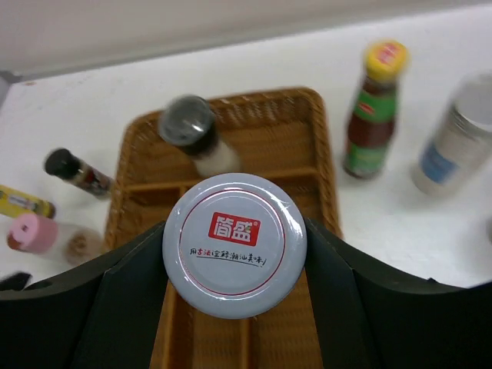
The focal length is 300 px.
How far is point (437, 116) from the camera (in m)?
0.404
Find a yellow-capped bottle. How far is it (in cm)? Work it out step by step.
Pixel: (371, 123)
Endpoints: (355, 104), (396, 114)
Apparent size = √((396 − 355)² + (114 − 104)²) = 42 px
Physical size ≈ 3.9 cm
Depth = focal length × physical size / apparent size = 300 × 3.9 / 42 = 27.9 cm
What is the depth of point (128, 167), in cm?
43.2
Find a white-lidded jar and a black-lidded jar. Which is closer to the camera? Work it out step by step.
White-lidded jar: pixel (234, 244), depth ≈ 12.9 cm
Black-lidded jar: pixel (64, 165), depth ≈ 39.8 cm
Depths: 12.9 < 39.8
Closer to the camera: white-lidded jar
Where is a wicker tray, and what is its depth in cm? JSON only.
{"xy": [275, 128], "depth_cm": 44.7}
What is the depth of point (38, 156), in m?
0.571
